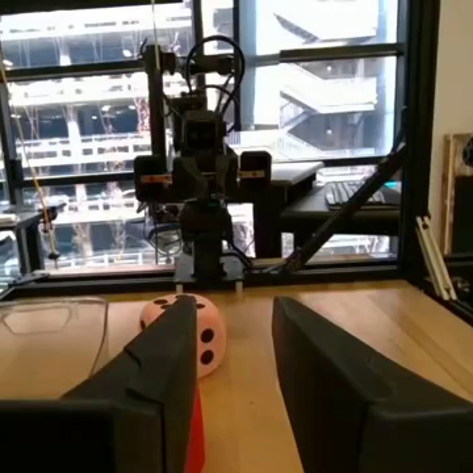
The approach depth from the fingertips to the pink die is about 29.3cm.
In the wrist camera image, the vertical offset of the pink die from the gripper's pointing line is 20.6cm down.
